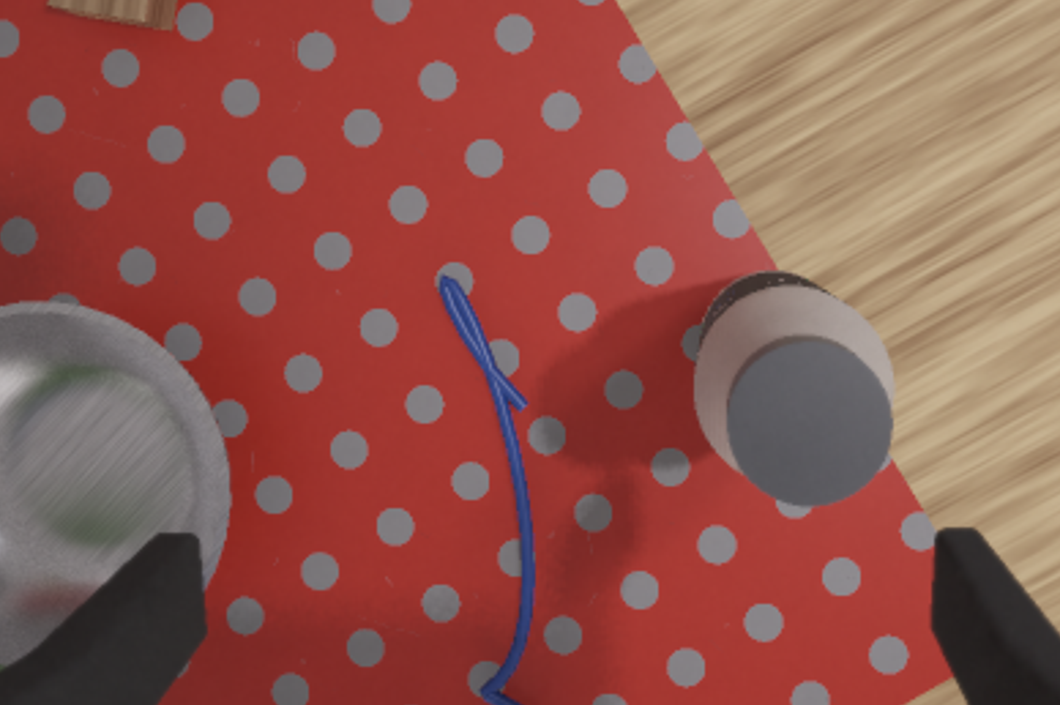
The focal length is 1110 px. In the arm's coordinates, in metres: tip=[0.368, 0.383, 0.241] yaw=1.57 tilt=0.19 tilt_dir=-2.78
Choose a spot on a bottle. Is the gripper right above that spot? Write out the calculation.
Bottle: pixel (793, 389)
Where the gripper would land: (647, 395)
Gap right in the image ≈ 0.035 m
Gap up in the image ≈ 0.023 m
Image right, in the arm's axes = (cos(yaw), sin(yaw)) = (cos(1.57), sin(1.57)) = (0.001, 1.000)
Image up, in the arm's axes = (-sin(yaw), cos(yaw)) = (-1.000, 0.001)
Move = gap right · image right + gap up · image up = 0.035 · (0.001, 1.000) + 0.023 · (-1.000, 0.001) = (-0.023, 0.035) m
Target = tip + move = (0.368, 0.383) + (-0.023, 0.035) = (0.345, 0.418) m
Distance to move = √((-0.023)² + 0.035²) = 0.042 m
Lined up (within 0.02 m)? 0.042 ≥ 0.02, so no
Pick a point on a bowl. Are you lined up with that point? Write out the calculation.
Bowl: pixel (34, 474)
Where the gripper would land: (647, 395)
Gap right in the image ≈ -0.191 m
Gap up in the image ≈ -0.025 m
Image right, in the arm's axes = (cos(yaw), sin(yaw)) = (cos(1.57), sin(1.57)) = (0.001, 1.000)
Image up, in the arm's axes = (-sin(yaw), cos(yaw)) = (-1.000, 0.001)
Move = gap right · image right + gap up · image up = -0.191 · (0.001, 1.000) + (-0.025) · (-1.000, 0.001) = (0.025, -0.191) m
Target = tip + move = (0.368, 0.383) + (0.025, -0.191) = (0.393, 0.192) m
Distance to move = √(0.025² + (-0.191)²) = 0.193 m
Lined up (within 0.02 m)? 0.193 ≥ 0.02, so no
